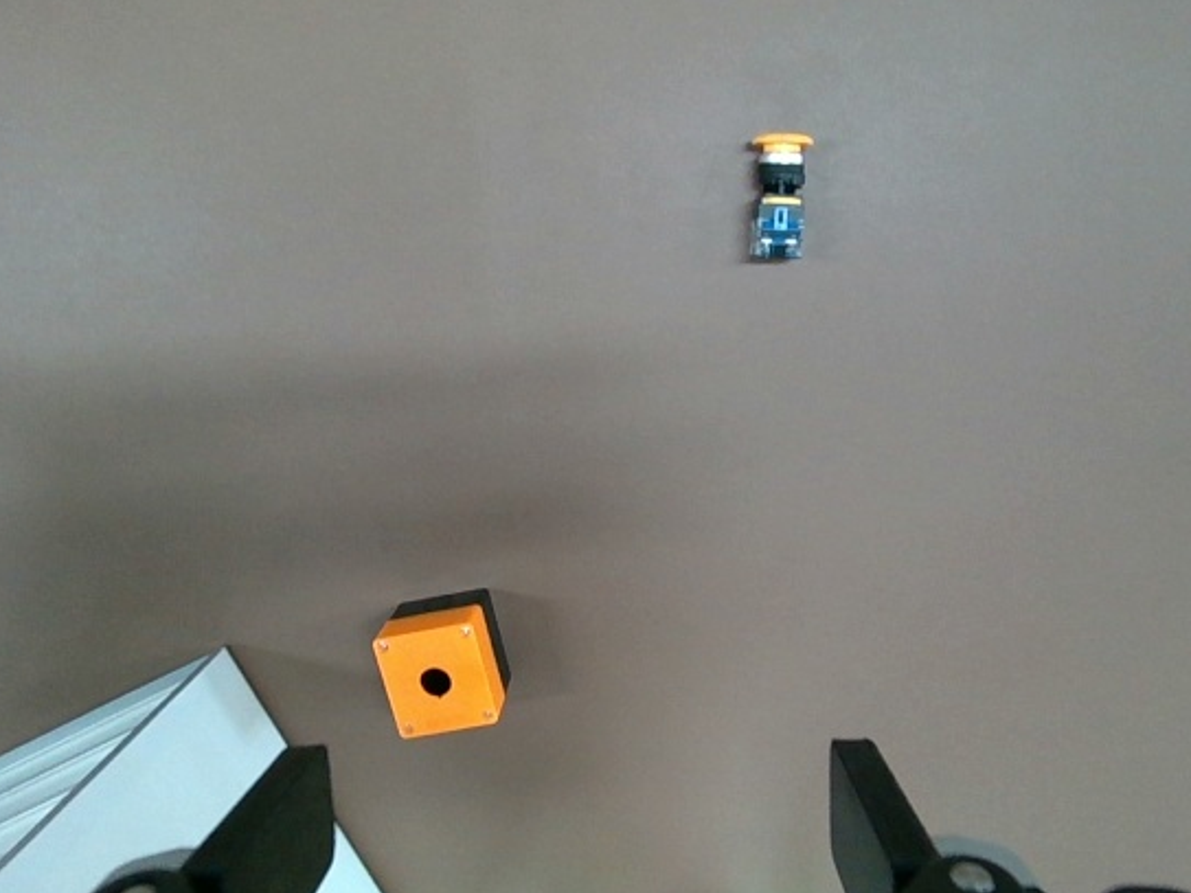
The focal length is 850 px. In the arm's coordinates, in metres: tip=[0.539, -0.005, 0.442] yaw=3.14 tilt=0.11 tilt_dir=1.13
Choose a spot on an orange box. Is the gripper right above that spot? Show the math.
Orange box: pixel (439, 652)
Going straight down, the gripper lands at: (644, 397)
Offset right in the image: about -0.142 m
Offset up in the image: about -0.167 m
Image right, in the arm's axes = (cos(yaw), sin(yaw)) = (cos(3.14), sin(3.14)) = (-1.000, 0.002)
Image up, in the arm's axes = (-sin(yaw), cos(yaw)) = (-0.002, -1.000)
Move = offset right * image right + offset up * image up = -0.142 * (-1.000, 0.002) + (-0.167) * (-0.002, -1.000) = (0.142, 0.167) m
Goal = tip + move = (0.539, -0.005) + (0.142, 0.167) = (0.681, 0.162) m
Distance to move = sqrt(0.142^2 + 0.167^2) = 0.219 m
Lined up (within 0.02 m)? 0.219 >= 0.02, so no
